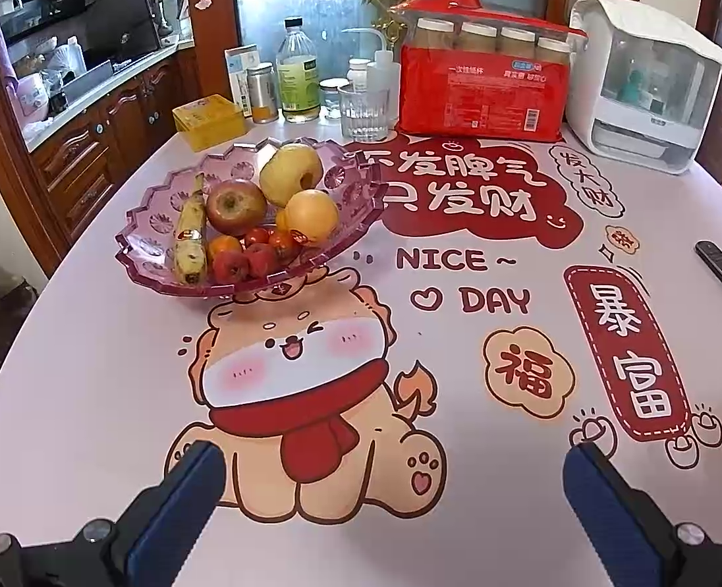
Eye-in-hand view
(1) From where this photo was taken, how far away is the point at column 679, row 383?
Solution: 28 cm from the camera.
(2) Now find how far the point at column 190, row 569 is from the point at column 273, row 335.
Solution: Roughly 20 cm.
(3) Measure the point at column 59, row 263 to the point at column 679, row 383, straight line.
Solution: I'd say 154 cm.
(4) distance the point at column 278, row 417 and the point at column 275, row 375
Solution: roughly 4 cm
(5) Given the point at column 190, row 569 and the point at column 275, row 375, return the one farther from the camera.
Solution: Farther: the point at column 275, row 375
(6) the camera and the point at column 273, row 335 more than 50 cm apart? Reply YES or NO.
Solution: NO
